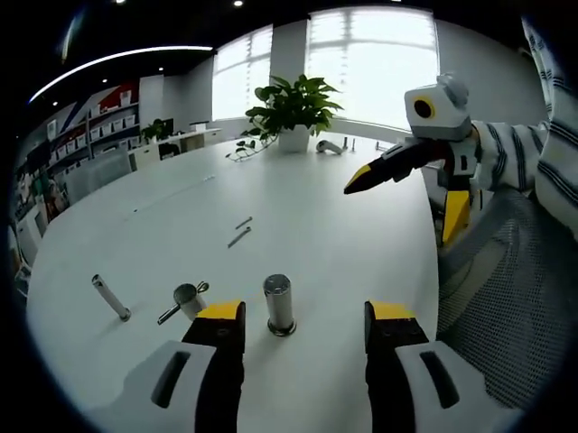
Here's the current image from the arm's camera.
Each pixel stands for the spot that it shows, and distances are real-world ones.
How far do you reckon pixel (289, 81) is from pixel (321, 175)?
253.0 centimetres or so.
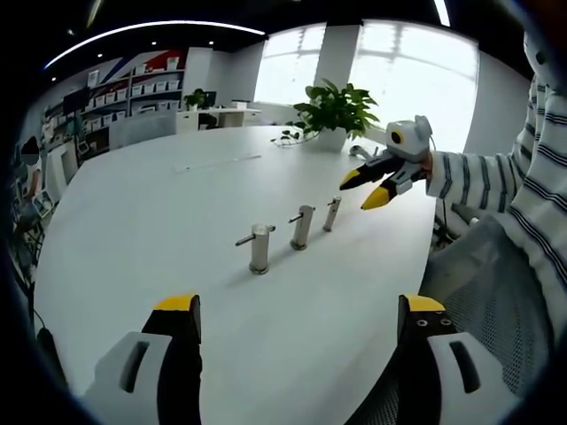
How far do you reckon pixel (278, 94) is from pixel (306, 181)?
359.4 centimetres or so.
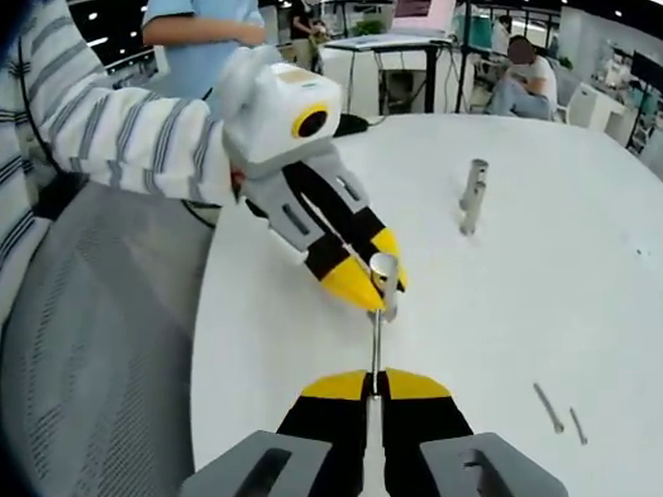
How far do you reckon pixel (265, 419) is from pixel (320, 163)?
19.9 centimetres or so.
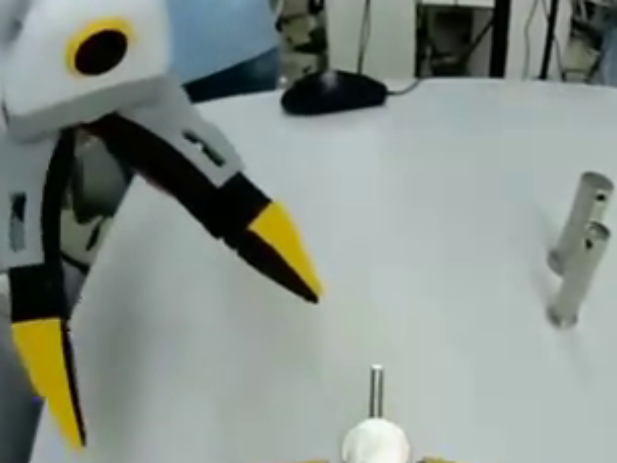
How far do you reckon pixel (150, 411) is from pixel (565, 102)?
51.3 centimetres or so.
